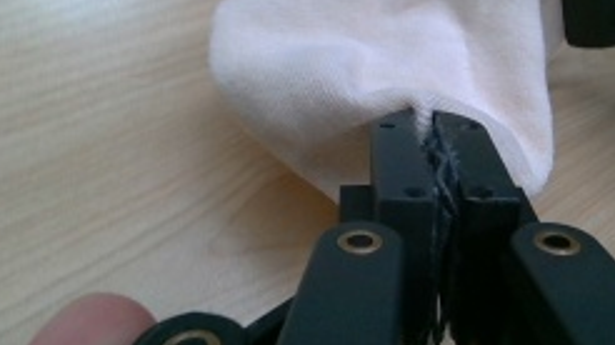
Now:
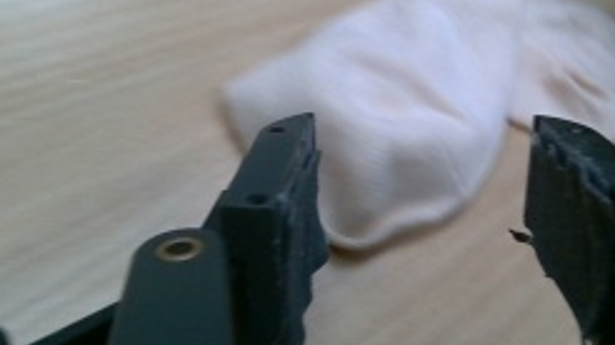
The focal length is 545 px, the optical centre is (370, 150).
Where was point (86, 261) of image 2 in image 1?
[148, 227]
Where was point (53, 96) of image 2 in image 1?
[120, 93]
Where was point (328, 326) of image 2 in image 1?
hidden
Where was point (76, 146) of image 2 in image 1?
[139, 134]
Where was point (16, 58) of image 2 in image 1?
[89, 63]
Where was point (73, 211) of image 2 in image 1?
[137, 186]
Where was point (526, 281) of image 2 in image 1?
hidden
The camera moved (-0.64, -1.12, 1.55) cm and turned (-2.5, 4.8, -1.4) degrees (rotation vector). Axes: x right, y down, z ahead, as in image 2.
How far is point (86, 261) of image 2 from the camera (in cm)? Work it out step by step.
Same point in image 1: (148, 227)
Lens distortion: small
Corrected for the turn = (148, 227) rotated by (2.5, -4.8, 1.4) degrees = (92, 199)
Disparity in y = 199 − 261 = -62 px
Pixels from centre = 199 − 150 = 49 px
Depth = (focal length × move down − pixels from centre × move ahead) ÷ disparity = (545 × (-1.12) − 49 × 1.55) ÷ (-62) = (-610.4 − 75.95) ÷ (-62) = -686.35 ÷ (-62) = 11.1 cm
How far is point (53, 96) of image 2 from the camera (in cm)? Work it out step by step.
Same point in image 1: (120, 93)
Lens distortion: small
Corrected for the turn = (120, 93) rotated by (2.5, -4.8, 1.4) degrees = (63, 59)
Disparity in y = 59 − 96 = -37 px
Pixels from centre = 59 − 150 = -91 px
Depth = (focal length × move down − pixels from centre × move ahead) ÷ disparity = (545 × (-1.12) − (-91) × 1.55) ÷ (-37) = (-610.4 − (-141.05)) ÷ (-37) = -469.35 ÷ (-37) = 12.7 cm
